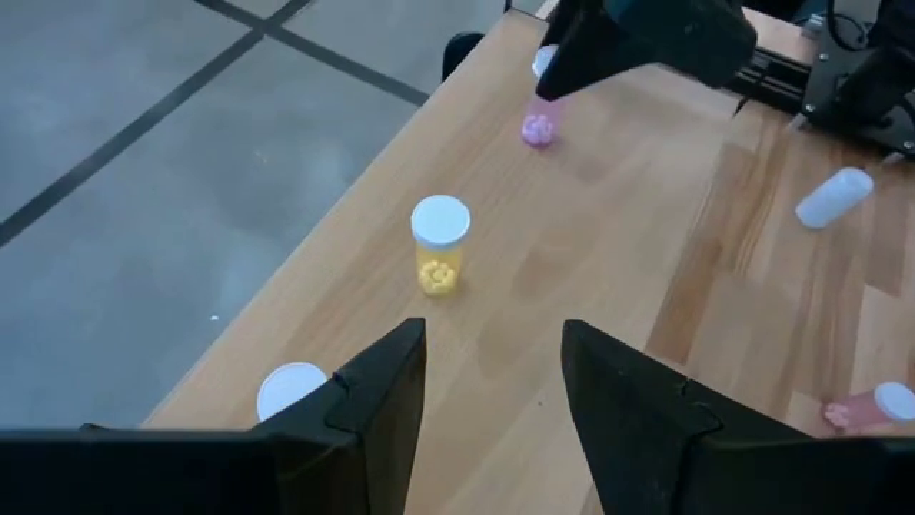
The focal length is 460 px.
(1) If a robot asked for the rightmost of the pink bottle at (884, 405) and the yellow bottle at (439, 221) picked the pink bottle at (884, 405), did it make a mistake?
Solution: no
(2) Suppose a depth sensor's output is colored so far things are bright and near things are dark. Which of the pink bottle at (884, 405) or the yellow bottle at (439, 221) shows up brighter?
Solution: the pink bottle
(3) To put the yellow bottle at (439, 221) on the opposite side of the pink bottle at (884, 405) in the camera's view, should it be moved left or right?
Solution: right
(4) Calling sorted(objects, key=lambda o: o.y) on pixel coordinates with y pointing down, which is first, the pink bottle at (884, 405) or the yellow bottle at (439, 221)?
Solution: the yellow bottle
